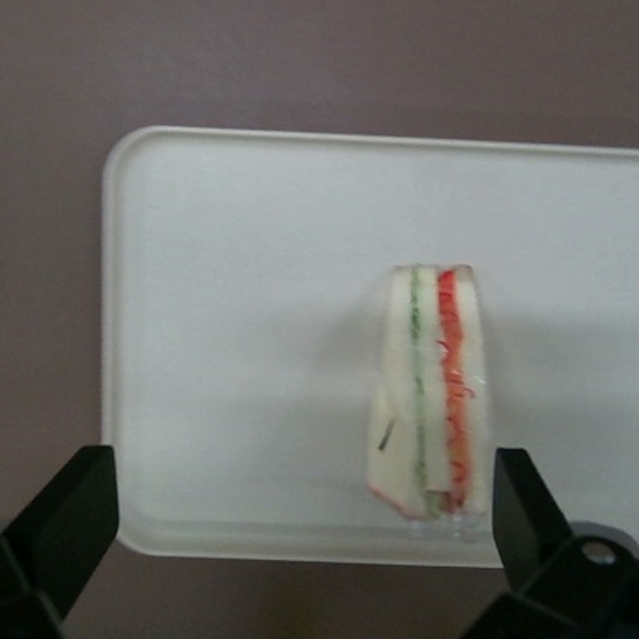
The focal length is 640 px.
distance from fingertips to the tray at [251, 243]	0.24 m
